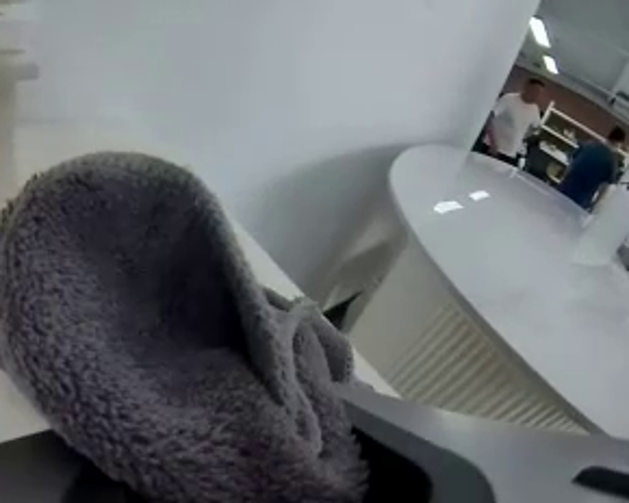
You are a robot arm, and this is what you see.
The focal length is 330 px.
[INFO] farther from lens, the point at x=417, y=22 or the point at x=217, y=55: the point at x=417, y=22
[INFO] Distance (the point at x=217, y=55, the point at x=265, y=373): 34 centimetres
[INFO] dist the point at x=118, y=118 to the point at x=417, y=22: 52 centimetres
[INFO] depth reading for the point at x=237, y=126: 38 centimetres
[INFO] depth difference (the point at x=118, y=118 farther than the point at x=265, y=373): 20 centimetres
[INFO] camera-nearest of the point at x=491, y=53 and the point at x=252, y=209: the point at x=252, y=209
